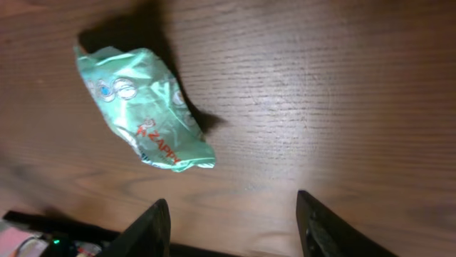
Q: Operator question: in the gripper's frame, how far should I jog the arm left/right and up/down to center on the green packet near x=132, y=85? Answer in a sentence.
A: The in-plane displacement from the gripper axis to the green packet near x=132, y=85 amounts to 0.055 m to the left and 0.037 m up.
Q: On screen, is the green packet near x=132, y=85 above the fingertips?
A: Yes.
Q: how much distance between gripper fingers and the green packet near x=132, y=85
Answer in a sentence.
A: The gap between the jaw tips and the green packet near x=132, y=85 is about 0.091 m.
